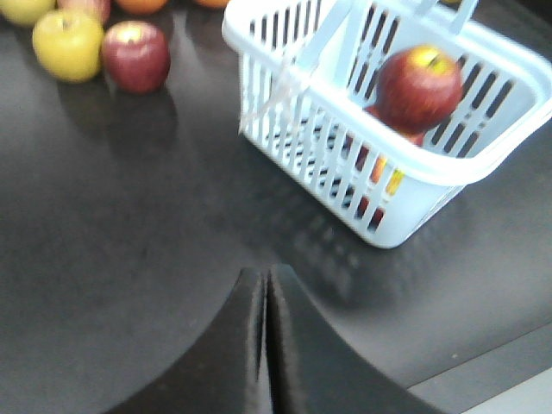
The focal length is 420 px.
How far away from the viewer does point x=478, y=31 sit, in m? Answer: About 0.392 meters.
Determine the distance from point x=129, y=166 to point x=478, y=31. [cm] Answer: About 36.7 centimeters.
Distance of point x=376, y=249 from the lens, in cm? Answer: About 40.9 centimeters.
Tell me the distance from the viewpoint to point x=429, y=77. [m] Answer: About 0.354 meters.
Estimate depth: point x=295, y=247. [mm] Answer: About 404 millimeters.
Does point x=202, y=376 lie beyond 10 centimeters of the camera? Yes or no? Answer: No.
